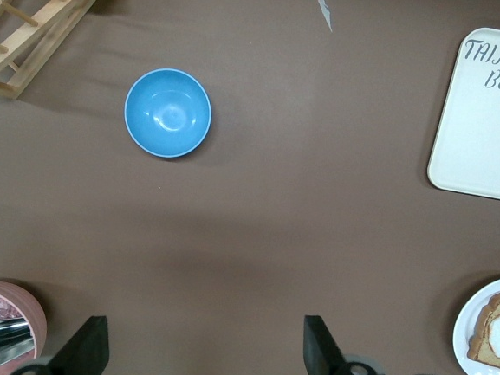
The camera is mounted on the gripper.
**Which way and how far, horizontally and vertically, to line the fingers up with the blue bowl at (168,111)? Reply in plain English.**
About 88 millimeters to the left and 169 millimeters up.

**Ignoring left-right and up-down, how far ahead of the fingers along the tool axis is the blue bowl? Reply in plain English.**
403 millimeters from the fingertips.

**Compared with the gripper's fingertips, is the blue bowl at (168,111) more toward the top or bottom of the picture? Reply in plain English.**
The blue bowl at (168,111) is closer to the top edge than the gripper's fingertips.

